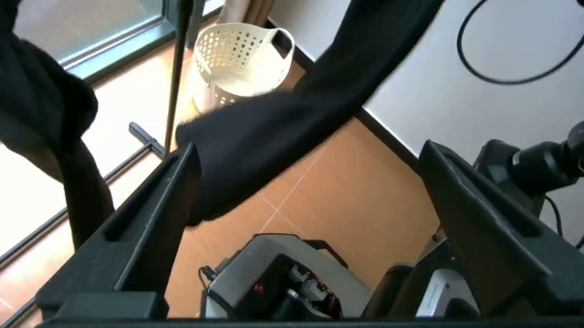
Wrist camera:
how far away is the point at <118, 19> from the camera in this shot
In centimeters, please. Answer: About 124.1 centimeters.
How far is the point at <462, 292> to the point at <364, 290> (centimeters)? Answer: About 74.7 centimeters.
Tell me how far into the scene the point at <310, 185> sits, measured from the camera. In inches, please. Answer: About 58.1 inches.
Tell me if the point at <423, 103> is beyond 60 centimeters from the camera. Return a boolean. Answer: True
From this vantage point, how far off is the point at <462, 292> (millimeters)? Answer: About 425 millimeters.
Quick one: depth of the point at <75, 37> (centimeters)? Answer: About 115.1 centimeters.
